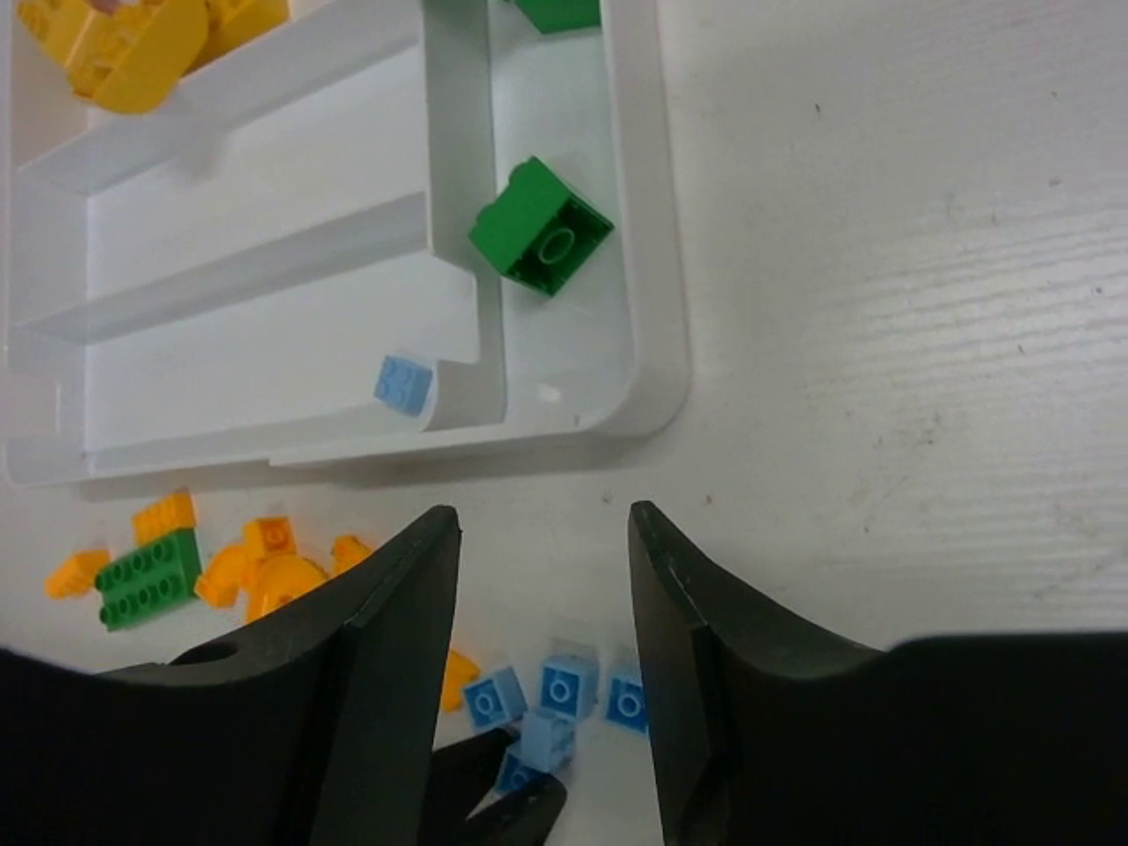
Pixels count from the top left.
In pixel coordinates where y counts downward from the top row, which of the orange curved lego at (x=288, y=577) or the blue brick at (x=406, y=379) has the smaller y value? The blue brick
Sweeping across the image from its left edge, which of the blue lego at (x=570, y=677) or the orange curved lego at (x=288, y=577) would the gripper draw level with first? The orange curved lego
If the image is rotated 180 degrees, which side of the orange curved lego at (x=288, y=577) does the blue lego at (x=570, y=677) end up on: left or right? Left
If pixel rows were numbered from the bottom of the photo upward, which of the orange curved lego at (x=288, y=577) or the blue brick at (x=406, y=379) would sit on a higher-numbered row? The blue brick
